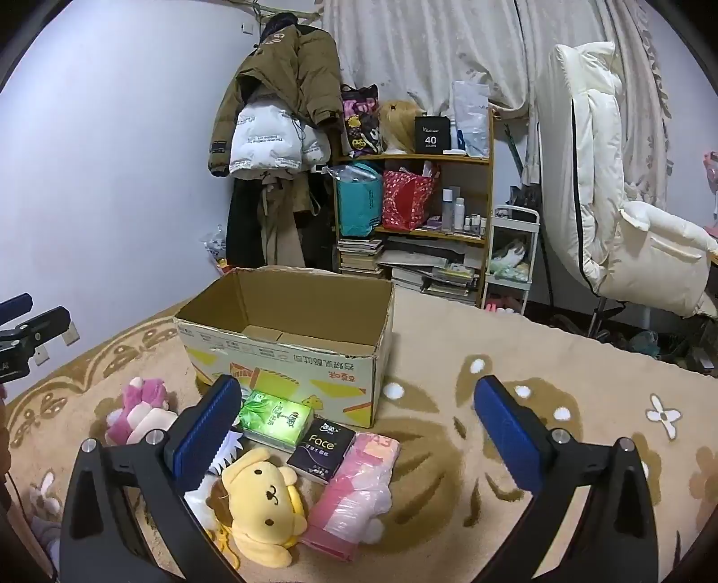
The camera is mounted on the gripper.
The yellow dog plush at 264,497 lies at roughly 171 mm from the camera.
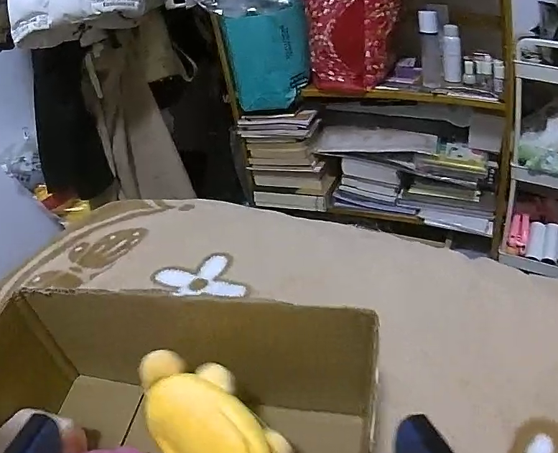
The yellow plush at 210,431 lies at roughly 221 mm from the camera.
